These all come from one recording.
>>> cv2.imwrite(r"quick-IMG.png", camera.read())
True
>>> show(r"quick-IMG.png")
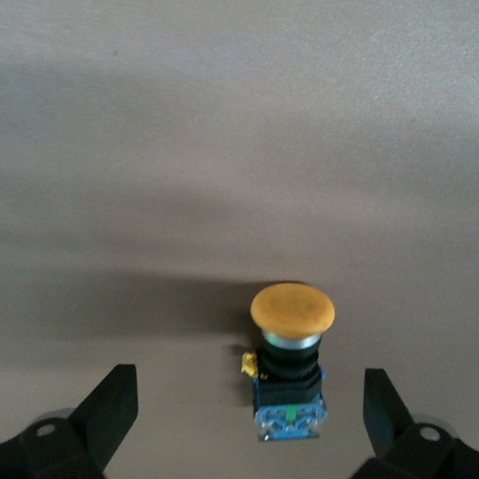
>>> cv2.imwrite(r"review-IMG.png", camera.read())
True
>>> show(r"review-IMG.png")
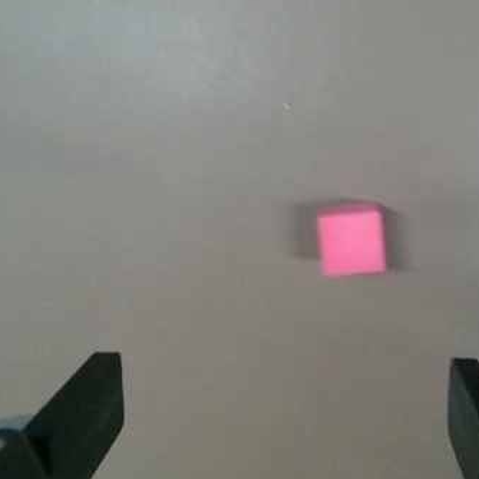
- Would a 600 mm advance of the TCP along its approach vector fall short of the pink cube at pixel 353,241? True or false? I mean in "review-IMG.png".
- false
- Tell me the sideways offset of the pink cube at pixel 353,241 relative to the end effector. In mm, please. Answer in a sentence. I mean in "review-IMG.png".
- The lateral offset of the pink cube at pixel 353,241 from the gripper fingertips is 40 mm right.
